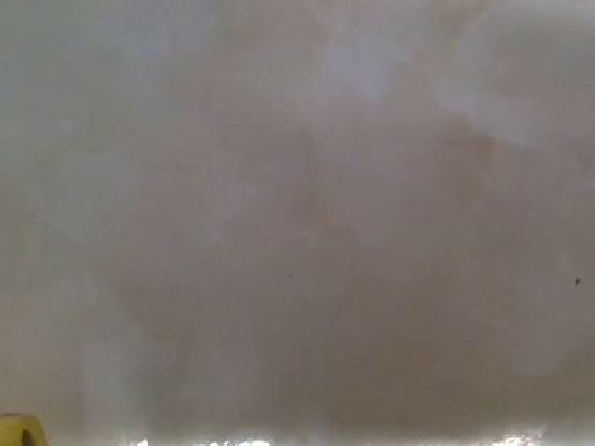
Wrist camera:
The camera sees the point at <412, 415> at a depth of 11.1 centimeters.
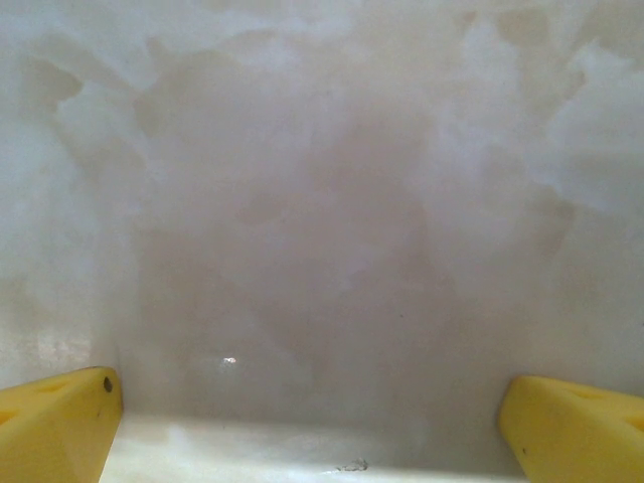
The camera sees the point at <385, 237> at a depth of 8.5 centimeters.
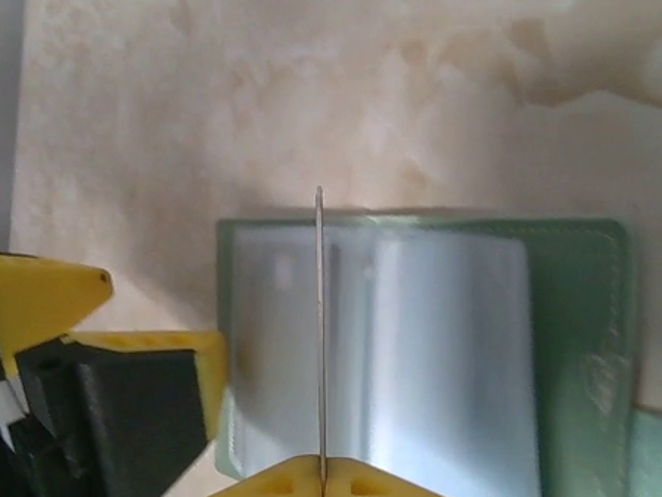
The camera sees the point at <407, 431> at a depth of 17.0 centimeters.
